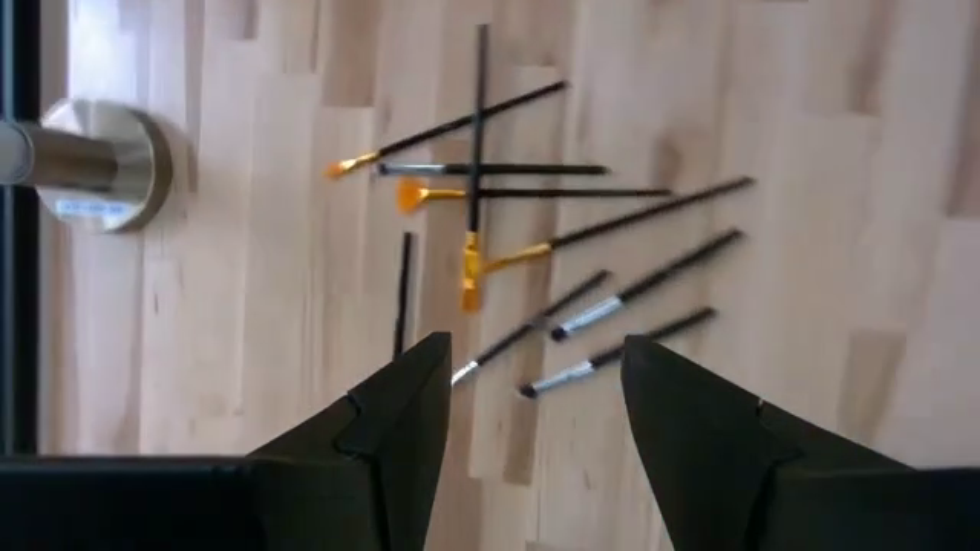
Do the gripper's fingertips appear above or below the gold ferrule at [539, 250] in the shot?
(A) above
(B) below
B
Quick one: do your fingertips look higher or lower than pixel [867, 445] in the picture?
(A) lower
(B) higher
B
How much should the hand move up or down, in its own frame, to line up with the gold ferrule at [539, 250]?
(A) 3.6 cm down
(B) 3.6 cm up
A
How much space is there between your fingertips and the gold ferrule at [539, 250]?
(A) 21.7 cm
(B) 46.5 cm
A
